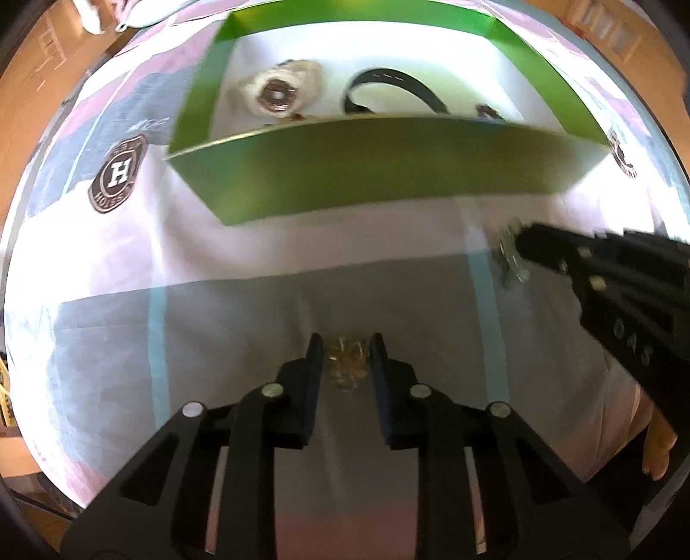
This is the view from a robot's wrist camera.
camera depth of the surface at (557, 159) - 11.7 cm
the surface at (335, 249) depth (from camera) - 15.2 cm
range to the surface at (541, 371) - 13.3 cm
depth at the surface at (319, 484) - 11.6 cm
farther from camera (the surface at (505, 291) vs the surface at (455, 478)) - The surface at (505, 291)
